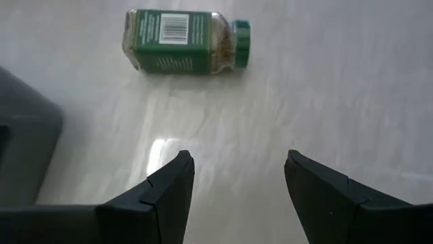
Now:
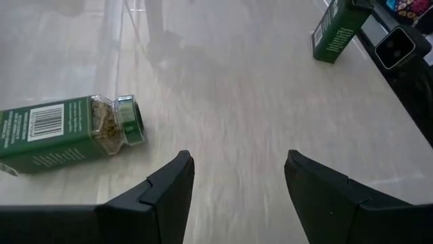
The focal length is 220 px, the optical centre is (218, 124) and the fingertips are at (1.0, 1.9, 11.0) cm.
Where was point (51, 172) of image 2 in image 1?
[162, 75]
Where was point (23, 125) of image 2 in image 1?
[156, 27]
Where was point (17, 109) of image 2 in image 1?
[151, 10]
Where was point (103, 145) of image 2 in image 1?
[212, 63]
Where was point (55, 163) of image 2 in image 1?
[169, 68]
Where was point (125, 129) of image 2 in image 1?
[238, 53]
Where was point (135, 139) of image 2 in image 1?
[241, 65]
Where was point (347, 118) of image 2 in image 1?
out of view
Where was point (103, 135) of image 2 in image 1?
[217, 54]
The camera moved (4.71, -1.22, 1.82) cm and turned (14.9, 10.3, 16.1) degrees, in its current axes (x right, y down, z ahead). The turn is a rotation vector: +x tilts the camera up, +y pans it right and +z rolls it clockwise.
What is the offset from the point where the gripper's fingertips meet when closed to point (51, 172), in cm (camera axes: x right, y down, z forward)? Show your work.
Same point in image 1: (162, 75)
Lens distortion: small
Corrected for the turn = (162, 75) rotated by (-14.9, -10.3, -16.1) degrees = (115, 155)
Parallax in x = 115 − 51 = 64 px
Pixels from centre = 115 − 218 = -103 px
Depth = (focal length × move right − pixels from centre × move ahead) / parallax = (220 × 4.71 − (-103) × 1.82) / 64 = (1036.2 − (-187.46)) / 64 = 1223.66 / 64 = 19.1 cm
Right of the camera ≈ -14.7 cm
Down from the camera ≈ 4.2 cm
From the fingertips = (right, down, depth) − fingertips = (-14.7, 4.2, 19.1) − (1.0, 1.9, 11.0) = (-15.7, 2.3, 8.1) cm
Is that point where the fingertips would close? no
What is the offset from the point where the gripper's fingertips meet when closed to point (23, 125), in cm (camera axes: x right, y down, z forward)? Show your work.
Same point in image 1: (156, 27)
Lens distortion: small
Corrected for the turn = (156, 27) rotated by (-14.9, -10.3, -16.1) degrees = (99, 110)
Parallax in x = 99 − 23 = 76 px
Pixels from centre = 99 − 218 = -119 px
Depth = (focal length × move right − pixels from centre × move ahead) / parallax = (220 × 4.71 − (-119) × 1.82) / 76 = (1036.2 − (-216.58)) / 76 = 1252.78 / 76 = 16.5 cm
Right of the camera ≈ -14.9 cm
Down from the camera ≈ 0.1 cm
From the fingertips = (right, down, depth) − fingertips = (-14.9, 0.1, 16.5) − (1.0, 1.9, 11.0) = (-15.9, -1.8, 5.5) cm
Is that point where the fingertips would close? no
